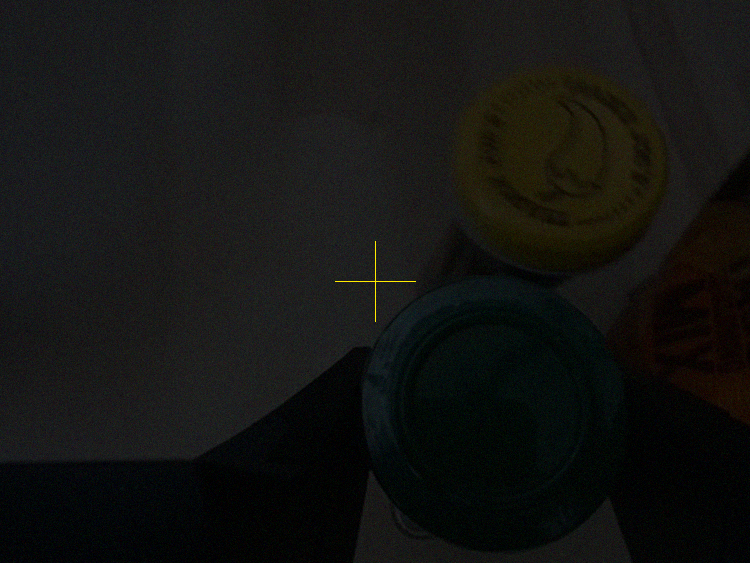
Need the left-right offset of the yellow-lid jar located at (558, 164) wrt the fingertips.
right: 2.0 centimetres
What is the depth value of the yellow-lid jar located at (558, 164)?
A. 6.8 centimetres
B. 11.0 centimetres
B
